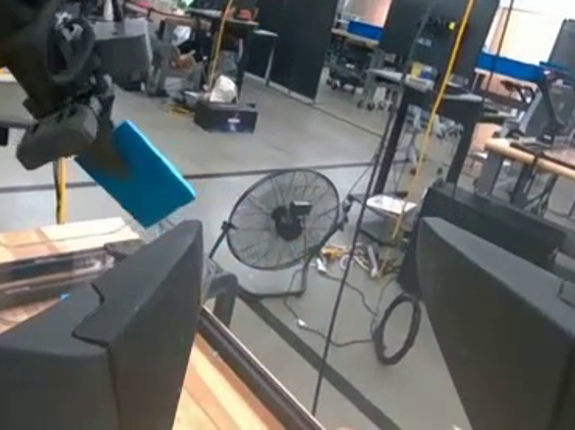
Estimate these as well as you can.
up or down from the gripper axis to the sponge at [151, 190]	down
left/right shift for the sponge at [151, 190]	120mm left
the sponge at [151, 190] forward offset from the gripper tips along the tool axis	338mm
